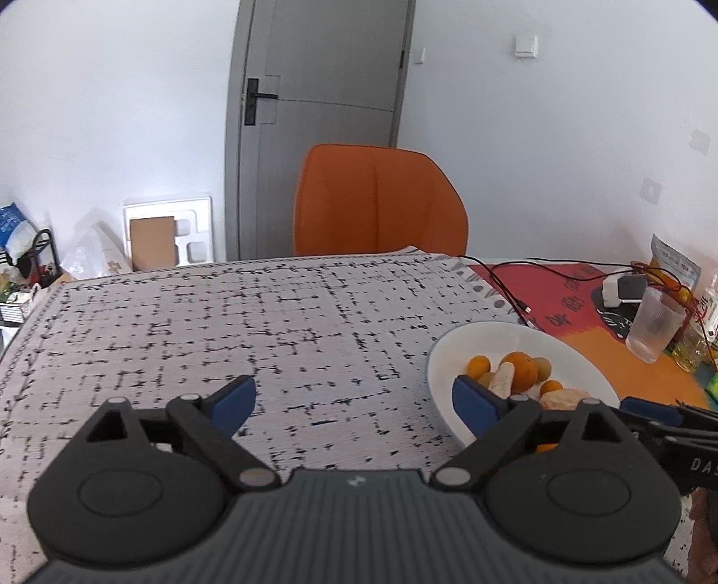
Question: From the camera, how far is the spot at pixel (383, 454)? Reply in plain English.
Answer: The depth of the spot at pixel (383, 454) is 0.231 metres.

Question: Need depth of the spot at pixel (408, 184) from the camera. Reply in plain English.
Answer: The picture puts the spot at pixel (408, 184) at a depth of 0.810 metres.

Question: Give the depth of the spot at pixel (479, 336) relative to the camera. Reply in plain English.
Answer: From where the picture was taken, the spot at pixel (479, 336) is about 0.324 metres away.

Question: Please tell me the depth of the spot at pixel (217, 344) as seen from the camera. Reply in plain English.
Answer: The distance between the lens and the spot at pixel (217, 344) is 0.307 metres.

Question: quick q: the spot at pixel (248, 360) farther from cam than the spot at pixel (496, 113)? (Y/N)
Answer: N

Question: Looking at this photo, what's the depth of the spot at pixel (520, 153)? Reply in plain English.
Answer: The spot at pixel (520, 153) appears at a camera distance of 0.925 metres.

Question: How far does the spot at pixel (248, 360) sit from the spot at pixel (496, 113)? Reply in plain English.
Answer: Measured point to point, the spot at pixel (496, 113) and the spot at pixel (248, 360) are 1.154 metres apart.

